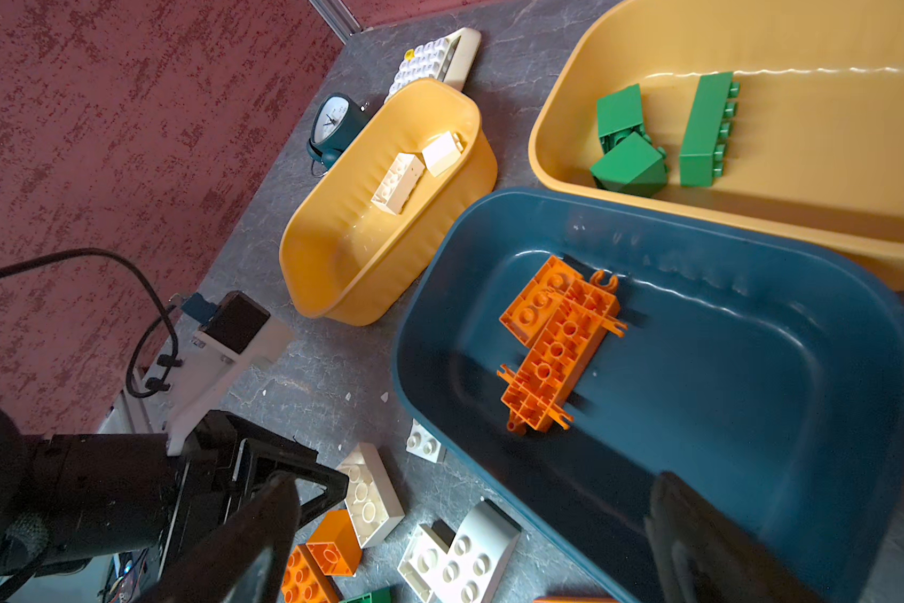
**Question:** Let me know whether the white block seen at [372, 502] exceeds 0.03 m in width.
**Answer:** yes

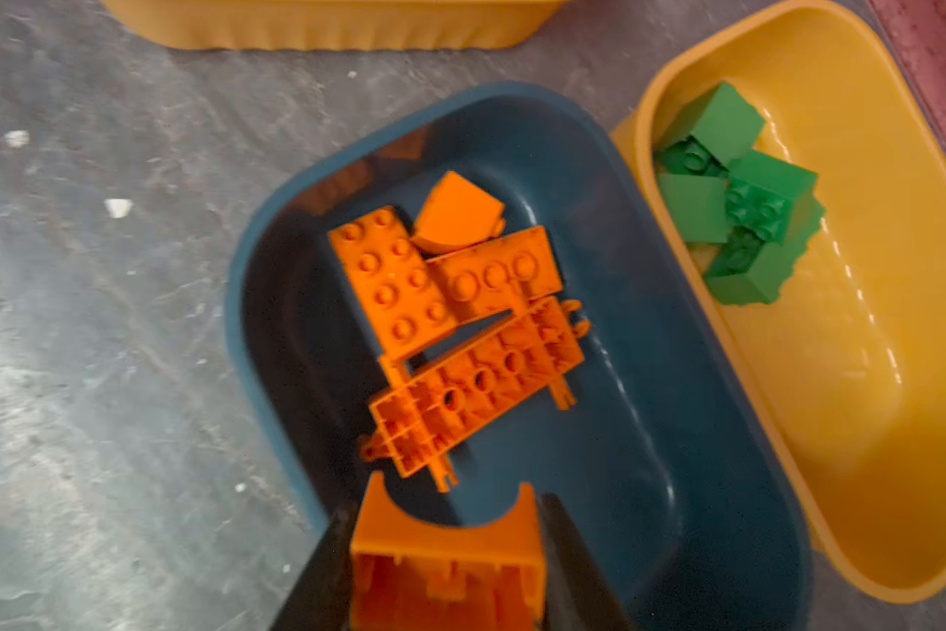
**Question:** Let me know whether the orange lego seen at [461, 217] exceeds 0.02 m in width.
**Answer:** yes

